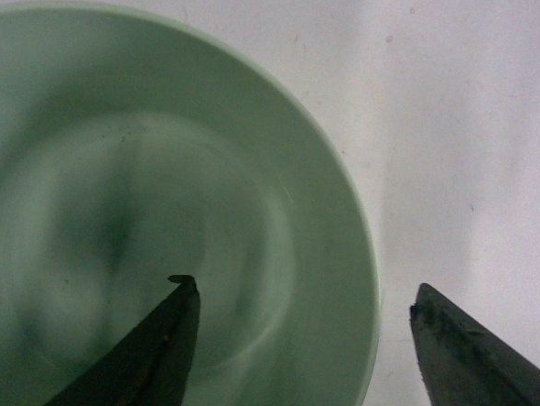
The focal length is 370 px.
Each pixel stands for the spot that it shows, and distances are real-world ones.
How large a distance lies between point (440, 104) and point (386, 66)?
0.022 meters

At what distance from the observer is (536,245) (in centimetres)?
12.8

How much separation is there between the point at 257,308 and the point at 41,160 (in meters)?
0.082

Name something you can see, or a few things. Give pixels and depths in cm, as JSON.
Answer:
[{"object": "green bowl", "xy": [146, 209], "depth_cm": 12.1}]

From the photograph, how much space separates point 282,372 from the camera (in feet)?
0.389

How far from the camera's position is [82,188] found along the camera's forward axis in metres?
0.118

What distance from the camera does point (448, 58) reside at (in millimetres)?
123

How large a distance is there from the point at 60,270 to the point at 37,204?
0.073ft

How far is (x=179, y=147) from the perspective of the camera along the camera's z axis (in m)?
0.118

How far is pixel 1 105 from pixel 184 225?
0.192 feet

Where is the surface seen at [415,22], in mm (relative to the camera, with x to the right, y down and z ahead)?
(48, -60, 122)

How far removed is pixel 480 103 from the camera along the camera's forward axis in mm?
124

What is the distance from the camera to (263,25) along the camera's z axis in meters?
0.118

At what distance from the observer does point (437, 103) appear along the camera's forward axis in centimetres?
12.3

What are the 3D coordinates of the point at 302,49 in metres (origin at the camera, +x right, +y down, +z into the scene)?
(0.011, -0.050, 0.119)
